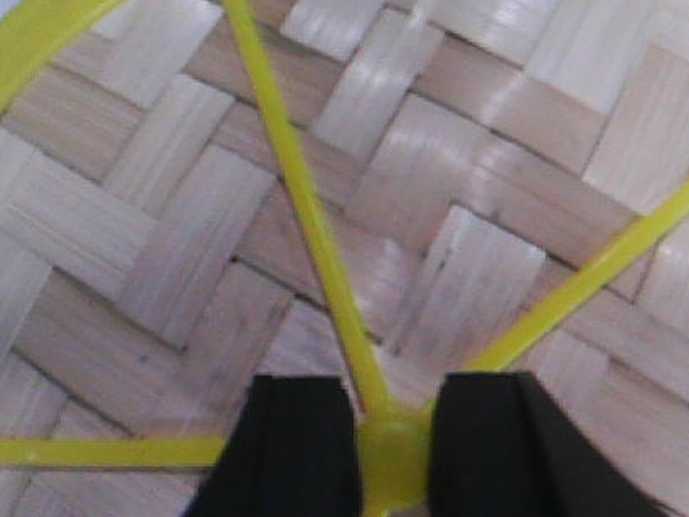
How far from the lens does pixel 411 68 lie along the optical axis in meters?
0.163

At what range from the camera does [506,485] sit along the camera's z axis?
0.304 feet

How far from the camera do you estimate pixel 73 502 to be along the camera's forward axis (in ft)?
0.471

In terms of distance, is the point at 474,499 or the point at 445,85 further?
the point at 445,85

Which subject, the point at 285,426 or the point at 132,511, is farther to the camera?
the point at 132,511

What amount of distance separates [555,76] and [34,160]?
0.335 ft

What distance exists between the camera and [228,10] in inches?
6.58

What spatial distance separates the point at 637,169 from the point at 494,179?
1.10 inches

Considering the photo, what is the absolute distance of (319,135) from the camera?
0.521 feet

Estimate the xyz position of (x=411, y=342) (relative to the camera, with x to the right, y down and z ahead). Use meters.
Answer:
(0.012, 0.015, 0.147)

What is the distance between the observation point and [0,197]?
0.159 m

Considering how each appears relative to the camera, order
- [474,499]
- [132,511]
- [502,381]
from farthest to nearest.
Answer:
[132,511] > [502,381] > [474,499]

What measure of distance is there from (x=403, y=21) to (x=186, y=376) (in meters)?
0.081

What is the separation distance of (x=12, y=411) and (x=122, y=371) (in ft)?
0.065

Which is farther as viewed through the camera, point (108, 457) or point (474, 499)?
point (108, 457)

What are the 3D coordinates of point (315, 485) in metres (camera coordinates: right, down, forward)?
(-0.003, 0.024, 0.091)

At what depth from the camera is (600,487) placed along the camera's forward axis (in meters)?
0.087

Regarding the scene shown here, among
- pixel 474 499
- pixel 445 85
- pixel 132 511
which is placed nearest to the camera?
pixel 474 499

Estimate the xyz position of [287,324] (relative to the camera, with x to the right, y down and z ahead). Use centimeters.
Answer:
(-1.0, 1.2, 14.8)

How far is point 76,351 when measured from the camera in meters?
0.150

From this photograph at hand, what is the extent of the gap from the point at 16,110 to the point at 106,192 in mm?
26

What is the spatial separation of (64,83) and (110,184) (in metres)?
0.024

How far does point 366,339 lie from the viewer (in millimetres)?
147
